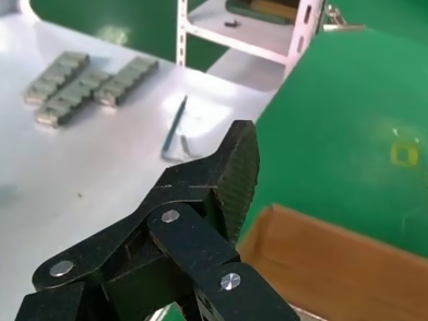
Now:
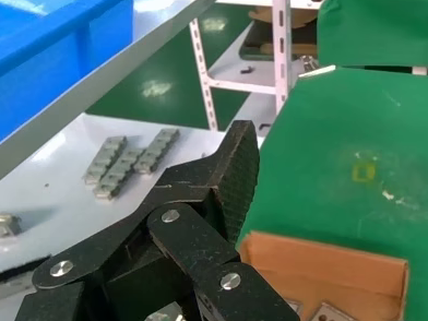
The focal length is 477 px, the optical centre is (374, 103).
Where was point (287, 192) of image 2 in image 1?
[309, 161]
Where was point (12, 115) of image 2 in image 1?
out of view
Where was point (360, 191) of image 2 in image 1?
[402, 178]
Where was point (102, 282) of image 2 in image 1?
on the gripper
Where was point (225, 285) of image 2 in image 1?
on the gripper
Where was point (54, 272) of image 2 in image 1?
on the gripper
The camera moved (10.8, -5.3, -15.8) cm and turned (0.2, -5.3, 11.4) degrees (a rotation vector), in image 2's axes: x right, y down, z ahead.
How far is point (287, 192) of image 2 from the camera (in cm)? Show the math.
Match in image 1: (309, 161)
Lens distortion: small
Corrected for the turn = (309, 161) rotated by (-0.2, 5.3, -11.4) degrees = (366, 170)
Disparity in x = 366 - 287 = 79 px
Pixels from centre = 366 - 374 = -8 px
Depth = (focal length · move right - pixels from centre · move ahead) / disparity = (477 · 10.8 - (-8) · (-15.8)) / 79 = (5151.6 - 126.4) / 79 = 5025.2 / 79 = 63.6 cm
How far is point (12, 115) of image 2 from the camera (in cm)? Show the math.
Match in image 1: out of view, so can't triangulate
Depth ≈ 28.2 cm
